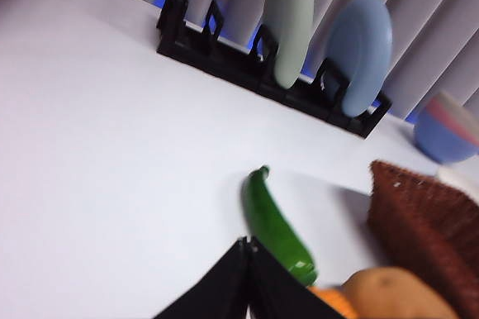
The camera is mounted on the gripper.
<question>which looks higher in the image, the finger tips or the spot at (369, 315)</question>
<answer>the finger tips</answer>
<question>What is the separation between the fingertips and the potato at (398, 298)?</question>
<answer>approx. 180 millimetres</answer>
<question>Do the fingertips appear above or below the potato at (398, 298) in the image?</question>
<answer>above</answer>
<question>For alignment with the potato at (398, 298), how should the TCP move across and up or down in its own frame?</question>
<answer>right by 106 millimetres; down by 103 millimetres</answer>
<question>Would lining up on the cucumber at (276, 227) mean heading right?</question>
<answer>yes</answer>
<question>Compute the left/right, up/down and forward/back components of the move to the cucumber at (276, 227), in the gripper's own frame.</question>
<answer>right by 23 millimetres; down by 74 millimetres; forward by 151 millimetres</answer>
